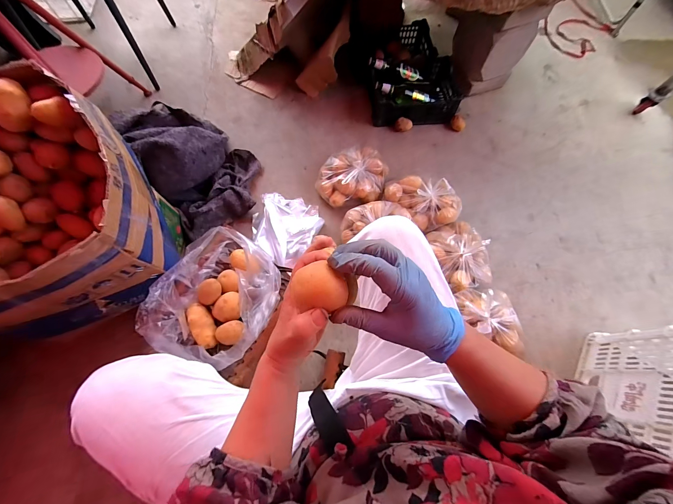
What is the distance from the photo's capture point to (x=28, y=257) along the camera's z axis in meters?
0.605

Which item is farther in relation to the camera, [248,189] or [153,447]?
[248,189]

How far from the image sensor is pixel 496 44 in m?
1.021

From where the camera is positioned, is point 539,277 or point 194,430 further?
point 539,277

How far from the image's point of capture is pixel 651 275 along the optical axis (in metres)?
0.901

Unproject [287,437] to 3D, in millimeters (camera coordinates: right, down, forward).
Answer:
(-55, 207, 318)

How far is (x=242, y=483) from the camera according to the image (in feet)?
0.860

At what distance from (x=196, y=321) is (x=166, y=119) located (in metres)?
0.780

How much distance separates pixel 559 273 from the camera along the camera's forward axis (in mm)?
926

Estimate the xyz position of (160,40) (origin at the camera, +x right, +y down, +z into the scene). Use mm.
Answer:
(-856, -1032, 1389)

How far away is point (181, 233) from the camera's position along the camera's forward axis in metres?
0.938

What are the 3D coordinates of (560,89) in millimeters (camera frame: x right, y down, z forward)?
(948, -688, 1210)

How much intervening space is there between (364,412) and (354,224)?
0.631 m

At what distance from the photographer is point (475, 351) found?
289mm

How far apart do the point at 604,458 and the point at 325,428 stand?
0.281 m

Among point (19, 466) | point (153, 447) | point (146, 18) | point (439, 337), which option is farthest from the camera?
point (146, 18)

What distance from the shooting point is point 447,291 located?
485 millimetres

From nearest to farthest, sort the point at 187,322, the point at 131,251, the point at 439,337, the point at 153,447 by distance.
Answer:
the point at 439,337, the point at 153,447, the point at 131,251, the point at 187,322

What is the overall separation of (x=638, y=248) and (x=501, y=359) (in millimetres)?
1032

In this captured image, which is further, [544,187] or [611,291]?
[544,187]

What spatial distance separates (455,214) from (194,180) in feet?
2.837

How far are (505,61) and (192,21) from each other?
4.769 feet

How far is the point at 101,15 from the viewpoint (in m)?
1.406
